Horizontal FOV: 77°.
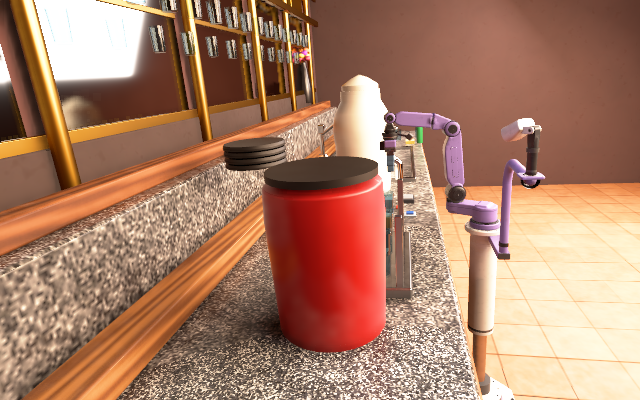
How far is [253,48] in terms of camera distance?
3.35 m

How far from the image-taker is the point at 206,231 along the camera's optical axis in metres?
1.73

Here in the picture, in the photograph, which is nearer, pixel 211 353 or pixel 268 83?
pixel 211 353

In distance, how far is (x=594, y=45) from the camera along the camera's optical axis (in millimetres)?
5016

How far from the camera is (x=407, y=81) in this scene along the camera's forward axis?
18.299ft

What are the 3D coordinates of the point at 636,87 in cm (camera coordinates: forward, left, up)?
(505.9, -399.8, 142.1)

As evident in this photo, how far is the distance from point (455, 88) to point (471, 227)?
4.24 meters

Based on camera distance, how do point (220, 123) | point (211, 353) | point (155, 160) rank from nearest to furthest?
point (211, 353)
point (155, 160)
point (220, 123)

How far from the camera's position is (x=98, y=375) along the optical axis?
919 millimetres

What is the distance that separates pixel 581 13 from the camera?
16.220 feet

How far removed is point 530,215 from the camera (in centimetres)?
454.3

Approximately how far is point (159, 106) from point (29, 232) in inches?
49.30

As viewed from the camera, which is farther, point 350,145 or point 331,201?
point 350,145

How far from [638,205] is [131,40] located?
5.32 meters

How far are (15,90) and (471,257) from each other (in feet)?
6.14

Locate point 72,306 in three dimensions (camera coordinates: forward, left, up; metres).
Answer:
(1.033, 0.638, -0.275)

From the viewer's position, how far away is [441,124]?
1.72 m

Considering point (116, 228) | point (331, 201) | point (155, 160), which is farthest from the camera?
point (155, 160)

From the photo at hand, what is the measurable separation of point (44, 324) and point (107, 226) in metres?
0.30

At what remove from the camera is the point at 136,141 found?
1882 mm

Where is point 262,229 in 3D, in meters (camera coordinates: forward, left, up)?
(1.941, 0.279, -0.143)

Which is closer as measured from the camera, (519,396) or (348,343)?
(348,343)

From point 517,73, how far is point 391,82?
5.366 ft
